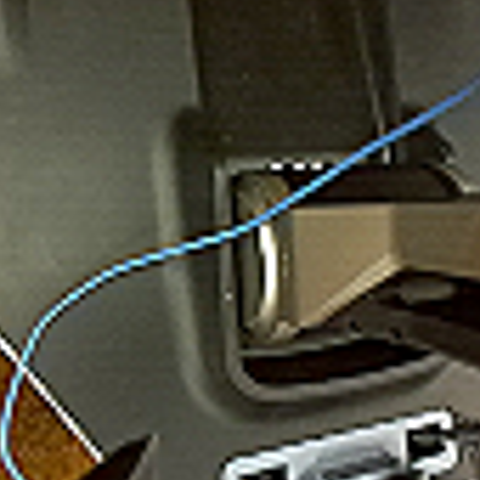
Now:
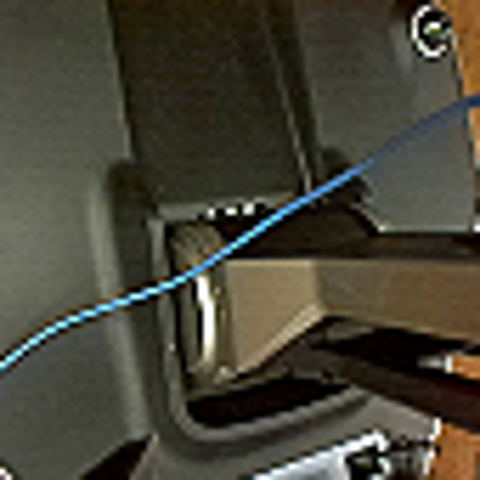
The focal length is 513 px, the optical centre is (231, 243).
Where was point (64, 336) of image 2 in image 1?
[124, 279]
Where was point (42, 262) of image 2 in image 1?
[105, 205]
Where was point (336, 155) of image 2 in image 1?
[417, 111]
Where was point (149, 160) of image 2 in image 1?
[217, 107]
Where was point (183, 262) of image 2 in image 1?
[246, 211]
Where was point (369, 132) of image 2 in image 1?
[456, 89]
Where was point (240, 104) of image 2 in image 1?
[315, 54]
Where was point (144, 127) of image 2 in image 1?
[213, 73]
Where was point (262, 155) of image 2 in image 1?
[336, 109]
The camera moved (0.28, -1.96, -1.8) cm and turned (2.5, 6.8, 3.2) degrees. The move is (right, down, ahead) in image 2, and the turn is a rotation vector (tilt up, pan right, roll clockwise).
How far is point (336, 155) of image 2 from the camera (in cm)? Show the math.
In image 1: (417, 111)
Lens distortion: small
Corrected for the turn = (417, 111) rotated by (-2.5, -6.8, -3.2) degrees = (343, 131)
Parallax in y = 131 − 155 = -24 px
Pixels from centre = 131 − 243 = -112 px
Depth = (focal length × move down − pixels from centre × move ahead) ÷ parallax = (513 × (-1.96) − (-112) × (-1.8)) ÷ (-24) = (-1005.48 − 201.6) ÷ (-24) = -1207.08 ÷ (-24) = 50.3 cm
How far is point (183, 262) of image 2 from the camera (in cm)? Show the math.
In image 1: (246, 211)
Lens distortion: small
Corrected for the turn = (246, 211) rotated by (-2.5, -6.8, -3.2) degrees = (184, 234)
Parallax in y = 234 − 262 = -28 px
Pixels from centre = 234 − 243 = -9 px
Depth = (focal length × move down − pixels from centre × move ahead) ÷ parallax = (513 × (-1.96) − (-9) × (-1.8)) ÷ (-28) = (-1005.48 − 16.2) ÷ (-28) = -1021.68 ÷ (-28) = 36.5 cm
